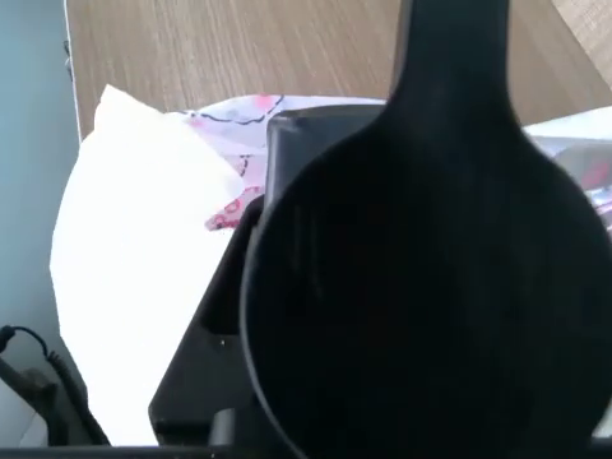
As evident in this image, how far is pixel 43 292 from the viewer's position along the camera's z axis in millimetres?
775

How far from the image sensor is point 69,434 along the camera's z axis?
0.688 meters

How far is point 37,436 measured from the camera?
2.068 feet

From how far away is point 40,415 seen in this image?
2.170 feet

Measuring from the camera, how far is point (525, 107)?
12.45 inches
